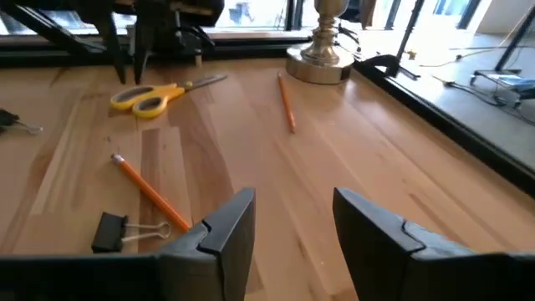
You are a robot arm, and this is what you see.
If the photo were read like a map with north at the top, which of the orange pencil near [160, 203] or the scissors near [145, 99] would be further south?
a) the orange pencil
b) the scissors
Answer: a
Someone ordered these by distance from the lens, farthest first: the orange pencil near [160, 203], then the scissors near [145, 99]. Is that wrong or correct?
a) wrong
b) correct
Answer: a
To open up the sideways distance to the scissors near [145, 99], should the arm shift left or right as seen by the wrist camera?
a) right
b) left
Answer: a
